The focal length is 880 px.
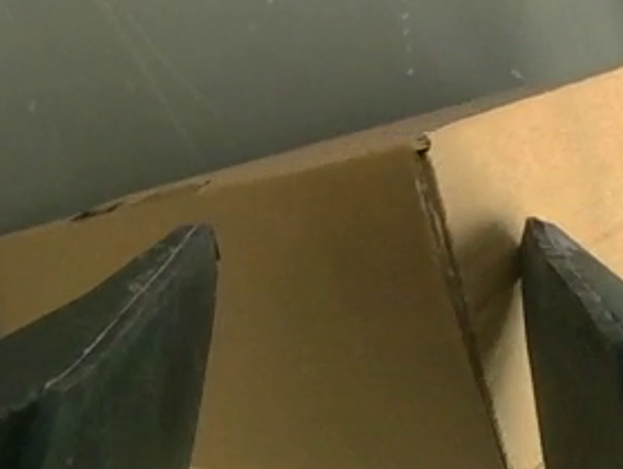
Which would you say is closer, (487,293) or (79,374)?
(79,374)

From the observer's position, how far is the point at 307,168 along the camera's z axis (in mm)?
155

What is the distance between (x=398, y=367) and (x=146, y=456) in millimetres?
52

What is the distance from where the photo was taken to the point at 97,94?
302 mm

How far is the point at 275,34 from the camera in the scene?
1.164ft

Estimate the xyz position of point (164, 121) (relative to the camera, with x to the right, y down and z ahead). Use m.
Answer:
(-0.053, -0.041, 0.317)

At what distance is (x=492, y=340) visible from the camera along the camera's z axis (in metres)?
0.141

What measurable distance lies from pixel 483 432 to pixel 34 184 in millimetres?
191

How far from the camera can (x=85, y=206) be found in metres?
0.295

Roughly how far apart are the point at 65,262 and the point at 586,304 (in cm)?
16.1

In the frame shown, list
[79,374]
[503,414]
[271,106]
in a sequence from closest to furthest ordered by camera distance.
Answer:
1. [79,374]
2. [503,414]
3. [271,106]

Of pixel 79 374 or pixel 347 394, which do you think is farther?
pixel 347 394

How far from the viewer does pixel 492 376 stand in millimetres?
140

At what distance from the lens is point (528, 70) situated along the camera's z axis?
0.463 metres

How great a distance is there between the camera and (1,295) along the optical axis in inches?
10.54

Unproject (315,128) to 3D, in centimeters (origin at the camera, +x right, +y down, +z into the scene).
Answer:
(0.2, -4.5, 36.2)

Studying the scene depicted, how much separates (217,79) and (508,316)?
8.42 inches

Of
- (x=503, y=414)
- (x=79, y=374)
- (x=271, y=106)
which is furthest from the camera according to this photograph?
(x=271, y=106)

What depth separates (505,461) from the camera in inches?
5.51

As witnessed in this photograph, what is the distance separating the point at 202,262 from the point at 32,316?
13.0 centimetres

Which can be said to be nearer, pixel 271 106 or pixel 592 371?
pixel 592 371

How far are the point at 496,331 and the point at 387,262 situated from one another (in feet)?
0.068

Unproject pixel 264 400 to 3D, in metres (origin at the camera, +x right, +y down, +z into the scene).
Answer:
(-0.009, 0.032, 0.178)
